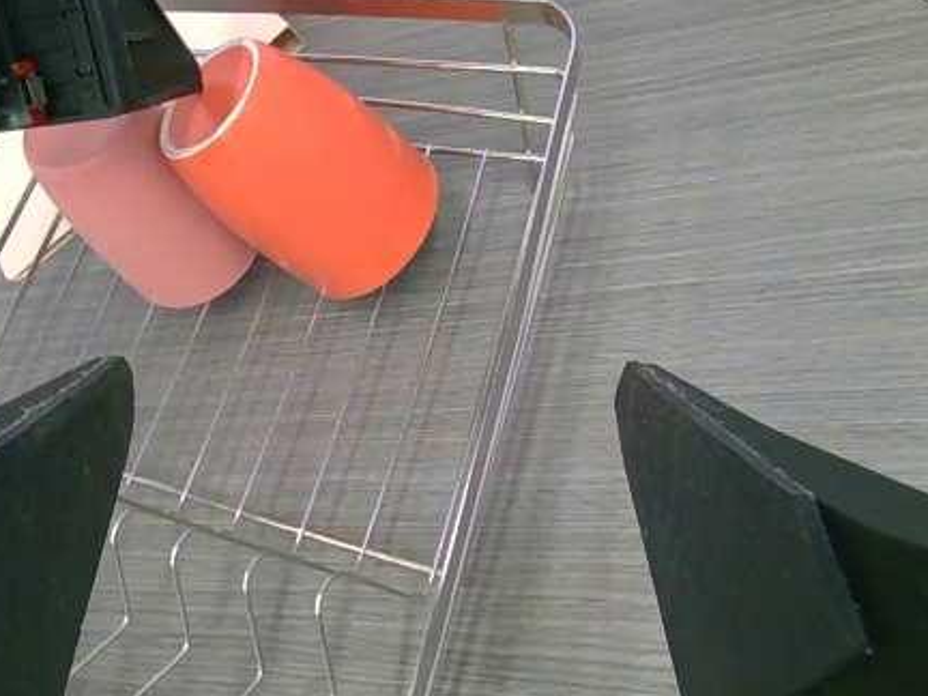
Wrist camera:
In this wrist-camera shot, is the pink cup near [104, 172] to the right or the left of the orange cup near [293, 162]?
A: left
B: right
A
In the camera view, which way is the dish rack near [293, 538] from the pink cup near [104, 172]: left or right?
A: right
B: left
A
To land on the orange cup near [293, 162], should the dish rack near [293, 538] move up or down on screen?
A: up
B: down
A
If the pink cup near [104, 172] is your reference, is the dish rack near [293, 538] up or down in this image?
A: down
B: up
A
